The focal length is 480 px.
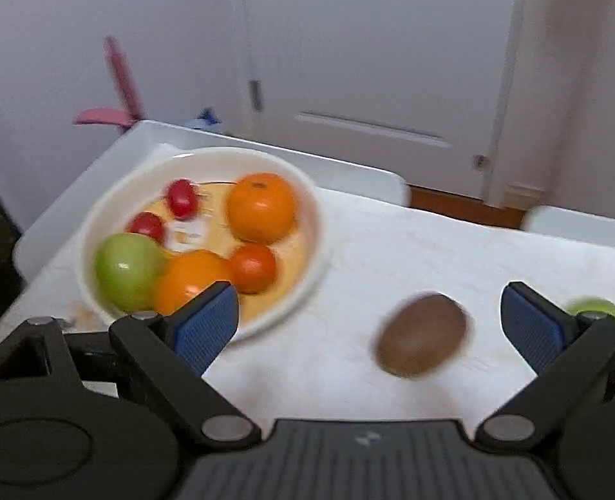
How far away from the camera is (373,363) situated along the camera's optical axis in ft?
1.01

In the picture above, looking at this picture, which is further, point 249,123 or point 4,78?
point 249,123

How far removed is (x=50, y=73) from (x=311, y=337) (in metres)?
0.80

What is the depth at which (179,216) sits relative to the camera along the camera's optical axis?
39.1 cm

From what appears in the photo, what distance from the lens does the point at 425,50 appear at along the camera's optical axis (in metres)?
1.14

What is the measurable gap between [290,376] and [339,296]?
0.236 ft

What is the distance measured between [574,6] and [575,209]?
48.3cm

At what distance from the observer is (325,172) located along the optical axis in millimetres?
403

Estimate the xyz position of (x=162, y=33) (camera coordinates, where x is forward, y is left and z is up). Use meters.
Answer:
(1.063, 0.372, 0.517)

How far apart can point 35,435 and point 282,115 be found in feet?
4.98

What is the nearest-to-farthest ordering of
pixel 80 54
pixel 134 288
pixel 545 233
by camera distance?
pixel 134 288 < pixel 545 233 < pixel 80 54

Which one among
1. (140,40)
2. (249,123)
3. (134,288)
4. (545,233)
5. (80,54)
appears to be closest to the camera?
(134,288)

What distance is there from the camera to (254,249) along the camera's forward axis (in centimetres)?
33.6

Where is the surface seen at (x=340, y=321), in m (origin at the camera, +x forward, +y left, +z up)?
(0.333, -0.023, -0.050)

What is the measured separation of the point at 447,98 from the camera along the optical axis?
1.22m

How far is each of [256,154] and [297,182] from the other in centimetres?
5.0

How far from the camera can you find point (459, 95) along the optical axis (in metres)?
1.20

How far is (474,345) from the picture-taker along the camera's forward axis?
12.21 inches

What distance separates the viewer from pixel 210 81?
1.32 m

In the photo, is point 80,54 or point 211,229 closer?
point 211,229

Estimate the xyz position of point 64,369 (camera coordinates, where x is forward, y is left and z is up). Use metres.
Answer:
(0.074, 0.042, -0.022)

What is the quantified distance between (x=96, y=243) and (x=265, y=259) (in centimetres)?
14.5
